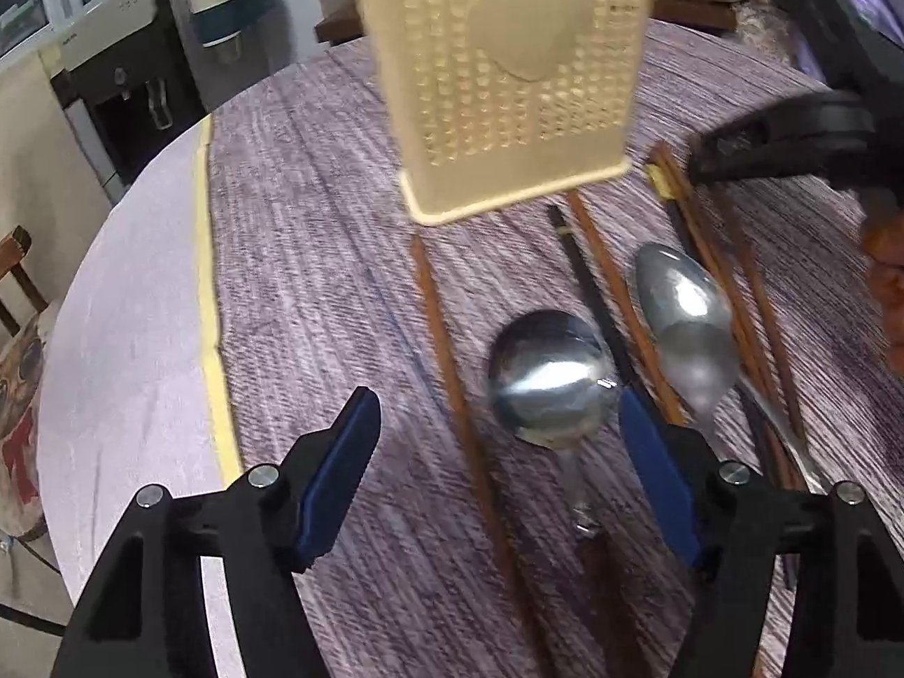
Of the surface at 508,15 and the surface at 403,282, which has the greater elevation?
the surface at 508,15
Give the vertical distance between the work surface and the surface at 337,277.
~0.0 cm
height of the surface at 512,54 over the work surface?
~8.3 cm
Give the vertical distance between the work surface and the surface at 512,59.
~8.0 cm
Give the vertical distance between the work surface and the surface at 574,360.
~2.1 cm
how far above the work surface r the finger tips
~2.4 cm
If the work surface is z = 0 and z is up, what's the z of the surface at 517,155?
~2.7 cm
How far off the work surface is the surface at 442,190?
~1.7 cm
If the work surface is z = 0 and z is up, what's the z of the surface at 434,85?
~7.4 cm
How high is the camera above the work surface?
~14.5 cm
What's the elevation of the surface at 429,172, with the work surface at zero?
~2.9 cm
